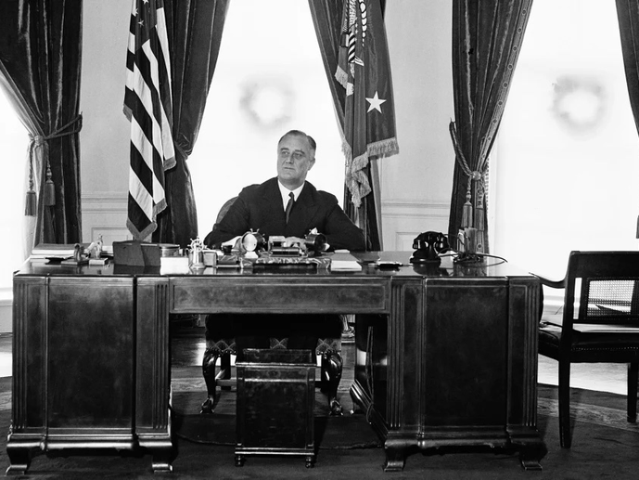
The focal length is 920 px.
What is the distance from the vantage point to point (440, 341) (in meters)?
3.84

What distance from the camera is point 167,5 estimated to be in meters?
6.80

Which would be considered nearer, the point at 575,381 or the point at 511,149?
the point at 575,381

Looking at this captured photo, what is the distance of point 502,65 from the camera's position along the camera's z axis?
273 inches

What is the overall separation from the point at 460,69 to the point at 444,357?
371cm

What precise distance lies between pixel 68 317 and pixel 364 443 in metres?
1.43

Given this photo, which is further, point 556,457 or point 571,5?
point 571,5

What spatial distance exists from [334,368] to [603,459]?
4.33 feet

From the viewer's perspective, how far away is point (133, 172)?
6.12m

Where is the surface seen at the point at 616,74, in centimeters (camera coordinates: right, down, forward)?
(223, -125, 708)

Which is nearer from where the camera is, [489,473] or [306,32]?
[489,473]

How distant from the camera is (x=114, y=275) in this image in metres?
3.69

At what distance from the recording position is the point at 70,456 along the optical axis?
12.5ft

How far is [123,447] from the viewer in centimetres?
370

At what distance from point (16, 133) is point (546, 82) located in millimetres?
4082

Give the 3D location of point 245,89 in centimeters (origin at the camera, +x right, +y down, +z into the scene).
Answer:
(-59, -119, 730)

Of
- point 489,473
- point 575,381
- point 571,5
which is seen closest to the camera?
point 489,473

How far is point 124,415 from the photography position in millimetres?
3720

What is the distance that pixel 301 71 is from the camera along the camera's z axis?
7.36m

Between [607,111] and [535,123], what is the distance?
54 centimetres

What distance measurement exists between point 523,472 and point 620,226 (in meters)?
3.80

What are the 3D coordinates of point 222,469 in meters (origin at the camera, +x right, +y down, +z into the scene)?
(-0.40, 0.94, 3.77)

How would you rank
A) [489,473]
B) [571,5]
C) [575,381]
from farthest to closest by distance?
[571,5] > [575,381] > [489,473]
